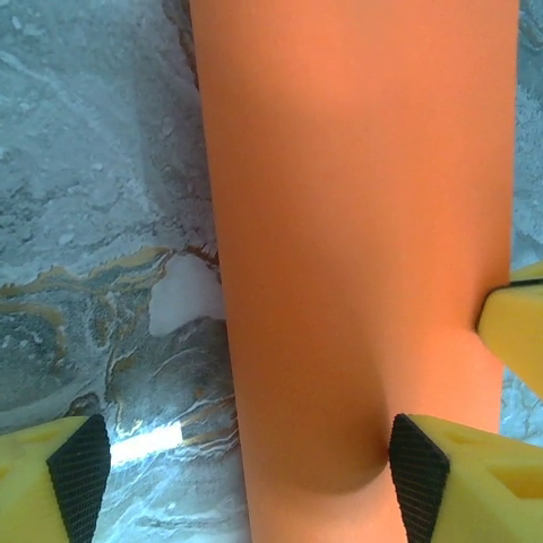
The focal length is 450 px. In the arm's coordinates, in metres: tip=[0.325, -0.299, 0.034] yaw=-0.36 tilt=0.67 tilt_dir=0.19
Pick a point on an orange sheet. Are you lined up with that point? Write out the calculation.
Orange sheet: at (359, 118)
Where the gripper would land, going straight down: (243, 434)
Offset right in the picture: about 0.014 m
Offset up in the picture: about 0.064 m
Picture right, in the arm's axes = (cos(yaw), sin(yaw)) = (cos(-0.36), sin(-0.36)) = (0.936, -0.352)
Picture up, in the arm's axes = (-sin(yaw), cos(yaw)) = (0.352, 0.936)
Move = offset right * picture right + offset up * picture up = 0.014 * (0.936, -0.352) + 0.064 * (0.352, 0.936) = (0.036, 0.055) m
Goal = tip + move = (0.325, -0.299) + (0.036, 0.055) = (0.361, -0.244) m
Length of the move = sqrt(0.036^2 + 0.055^2) = 0.066 m
Lined up (within 0.02 m)? 0.066 >= 0.02, so no
